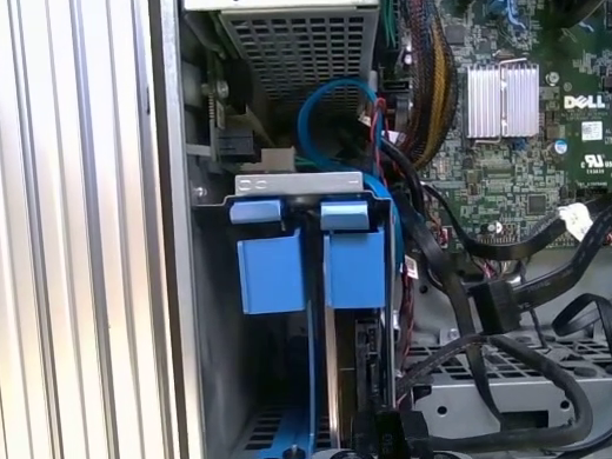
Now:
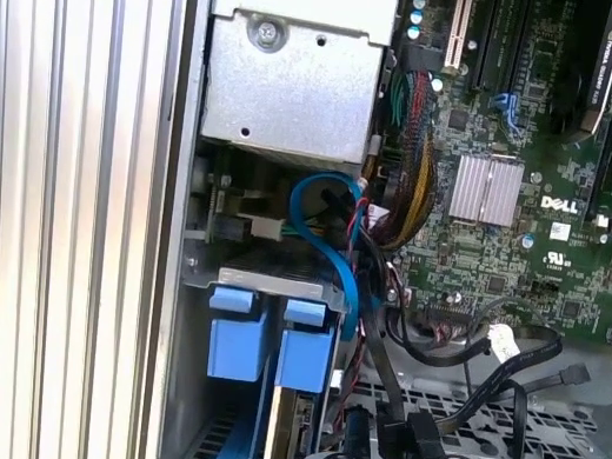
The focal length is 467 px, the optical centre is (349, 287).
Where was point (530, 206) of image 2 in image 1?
[553, 110]
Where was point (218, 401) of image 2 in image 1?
[259, 392]
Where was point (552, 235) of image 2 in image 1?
[584, 137]
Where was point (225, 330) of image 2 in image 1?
[254, 250]
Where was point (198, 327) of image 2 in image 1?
[221, 277]
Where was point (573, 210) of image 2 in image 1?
[600, 104]
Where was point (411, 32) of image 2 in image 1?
out of view
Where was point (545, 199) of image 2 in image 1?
[567, 99]
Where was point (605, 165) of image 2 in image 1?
out of view
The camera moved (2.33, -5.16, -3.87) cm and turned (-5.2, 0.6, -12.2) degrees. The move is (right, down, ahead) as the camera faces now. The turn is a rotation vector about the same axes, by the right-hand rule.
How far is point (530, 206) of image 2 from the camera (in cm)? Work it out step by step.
Same point in image 1: (553, 110)
Lens distortion: small
Without the rotation = (553, 110) rotated by (5.2, -0.6, 12.2) degrees = (593, 110)
Parallax in y = 110 - 206 = -96 px
Pixels from centre = 110 - 287 = -177 px
Depth = (focal length × move down - pixels from centre × move ahead) / parallax = (467 × (-5.16) - (-177) × (-3.87)) / (-96) = (-2409.72 - 684.99) / (-96) = -3094.71 / (-96) = 32.2 cm
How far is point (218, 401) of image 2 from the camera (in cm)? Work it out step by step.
Same point in image 1: (259, 392)
Lens distortion: small
Without the rotation = (259, 392) rotated by (5.2, -0.6, 12.2) degrees = (240, 327)
Parallax in y = 327 - 401 = -74 px
Pixels from centre = 327 - 287 = 40 px
Depth = (focal length × move down - pixels from centre × move ahead) / parallax = (467 × (-5.16) - 40 × (-3.87)) / (-74) = (-2409.72 - (-154.8)) / (-74) = -2254.92 / (-74) = 30.5 cm
